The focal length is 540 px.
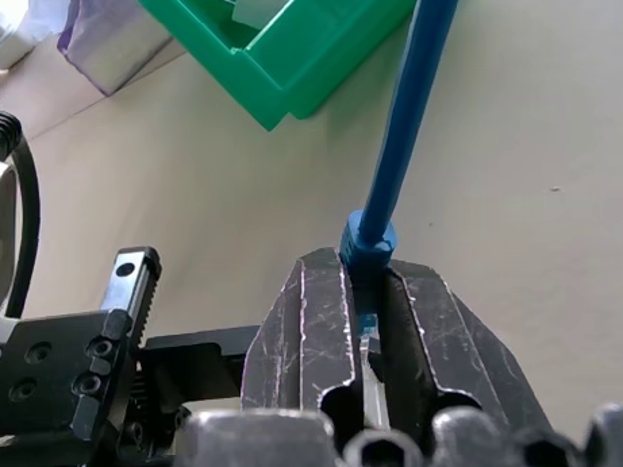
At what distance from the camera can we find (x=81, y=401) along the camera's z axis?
11.3 centimetres

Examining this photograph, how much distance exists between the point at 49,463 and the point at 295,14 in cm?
18.2

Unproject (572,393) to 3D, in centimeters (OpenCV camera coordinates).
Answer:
(6.3, 3.9, 12.4)

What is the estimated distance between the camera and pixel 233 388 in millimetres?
157

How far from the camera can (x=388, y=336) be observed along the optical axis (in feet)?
0.280

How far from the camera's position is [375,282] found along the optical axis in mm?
94

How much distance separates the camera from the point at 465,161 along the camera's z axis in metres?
0.179

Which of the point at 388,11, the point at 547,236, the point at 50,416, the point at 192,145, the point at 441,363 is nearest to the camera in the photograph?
the point at 441,363

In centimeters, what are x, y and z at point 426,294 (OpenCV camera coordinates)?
(1.8, 0.9, 8.1)

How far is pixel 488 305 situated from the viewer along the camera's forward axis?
149 mm

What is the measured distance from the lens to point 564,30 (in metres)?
0.179

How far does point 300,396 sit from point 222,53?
0.172m

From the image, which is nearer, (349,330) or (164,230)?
(349,330)

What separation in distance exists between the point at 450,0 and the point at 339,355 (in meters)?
0.047

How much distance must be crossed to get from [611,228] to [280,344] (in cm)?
10.8

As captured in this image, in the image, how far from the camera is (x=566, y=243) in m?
0.144

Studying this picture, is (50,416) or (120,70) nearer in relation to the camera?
(50,416)

